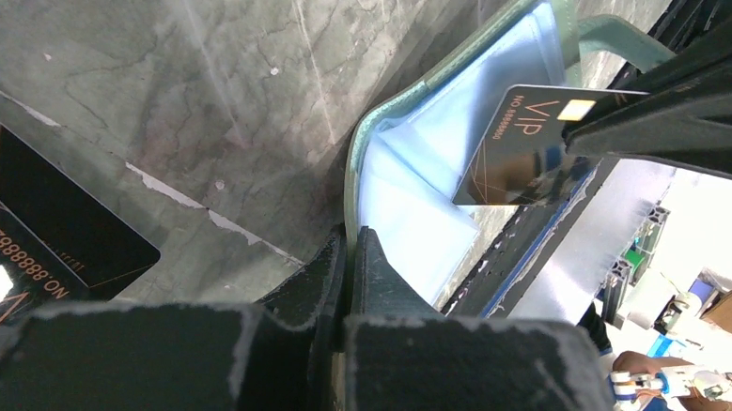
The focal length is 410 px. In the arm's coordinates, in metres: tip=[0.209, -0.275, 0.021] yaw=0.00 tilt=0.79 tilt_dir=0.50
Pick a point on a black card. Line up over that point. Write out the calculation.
Black card: pixel (101, 249)
Where the gripper would land: (335, 219)
Error right in the picture: about -0.074 m
Error up in the picture: about 0.029 m (measured in the arm's xy plane; from this camera angle, the point appears below the landing spot)
Picture right, in the arm's axes = (cos(yaw), sin(yaw)) = (cos(0.00), sin(0.00)) = (1.000, 0.000)
Picture up, in the arm's axes = (-sin(yaw), cos(yaw)) = (0.000, 1.000)
Move = error right * picture right + error up * picture up = -0.074 * (1.000, 0.000) + 0.029 * (0.000, 1.000) = (-0.074, 0.029) m
Target = tip + move = (0.209, -0.275) + (-0.074, 0.029) = (0.135, -0.246) m
Length of the move = sqrt((-0.074)^2 + 0.029^2) = 0.079 m
Lined up before the move (within 0.02 m)? 0.079 >= 0.02, so no
